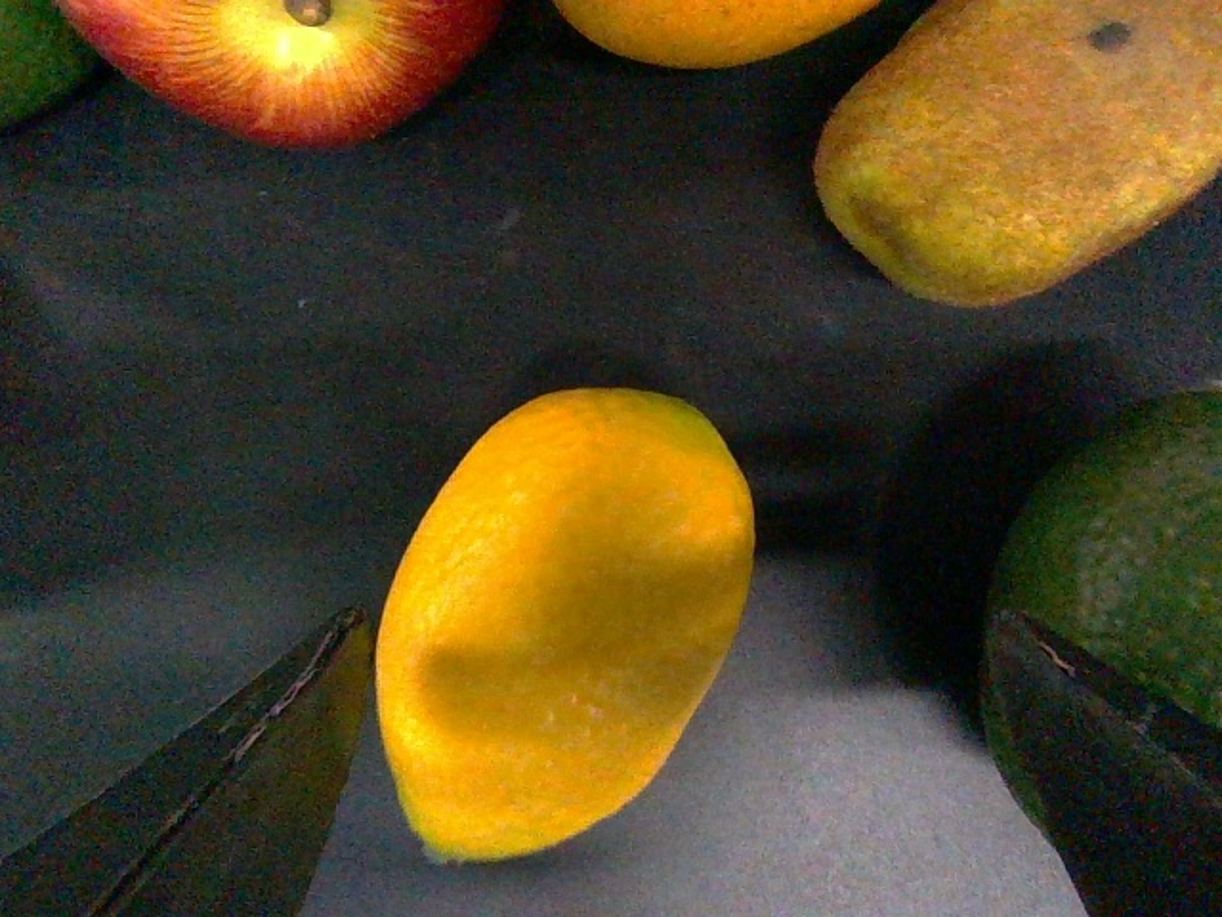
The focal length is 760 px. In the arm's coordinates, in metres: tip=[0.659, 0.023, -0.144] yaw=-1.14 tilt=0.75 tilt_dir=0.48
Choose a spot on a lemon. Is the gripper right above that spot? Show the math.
Lemon: at (562, 610)
Going straight down, the gripper lands at: (666, 638)
Gap right in the image ≈ -0.015 m
Gap up in the image ≈ 0.004 m
Image right, in the arm's axes = (cos(yaw), sin(yaw)) = (cos(-1.14), sin(-1.14)) = (0.418, -0.909)
Image up, in the arm's axes = (-sin(yaw), cos(yaw)) = (0.909, 0.418)
Move = gap right × image right + gap up × image up = -0.015 × (0.418, -0.909) + 0.004 × (0.909, 0.418) = (-0.003, 0.015) m
New position = tip + move = (0.659, 0.023) + (-0.003, 0.015) = (0.656, 0.038) m
Distance to move = √((-0.003)² + 0.015²) = 0.015 m
Lined up (within 0.02 m)? 0.015 < 0.02, so yes
